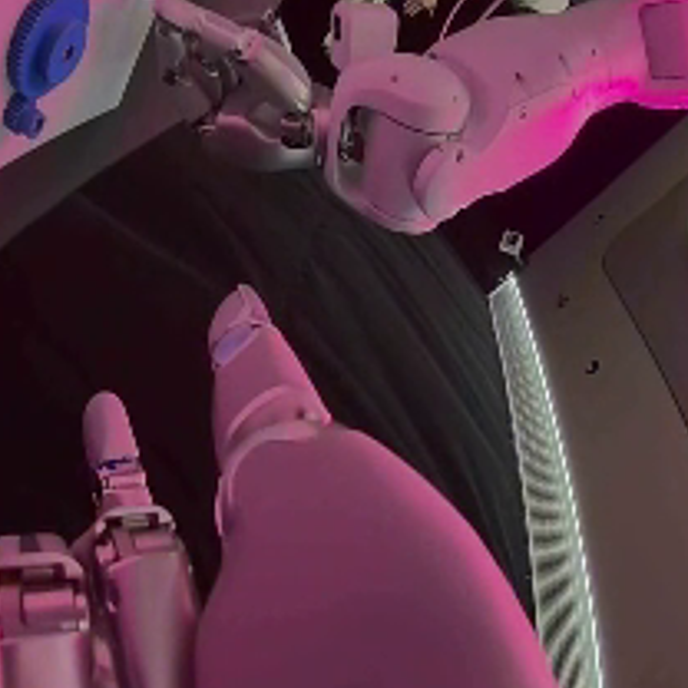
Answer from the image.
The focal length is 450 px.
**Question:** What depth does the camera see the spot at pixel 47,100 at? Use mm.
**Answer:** It's about 257 millimeters away.

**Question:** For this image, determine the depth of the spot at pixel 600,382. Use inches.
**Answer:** It's 79.7 inches away.

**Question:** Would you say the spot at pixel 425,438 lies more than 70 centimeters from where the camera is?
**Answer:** yes

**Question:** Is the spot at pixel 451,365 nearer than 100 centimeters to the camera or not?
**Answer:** no

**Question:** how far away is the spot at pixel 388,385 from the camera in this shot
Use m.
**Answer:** Depth: 1.339 meters.

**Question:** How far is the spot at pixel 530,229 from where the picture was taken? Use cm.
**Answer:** Somewhere near 299.6 centimeters.

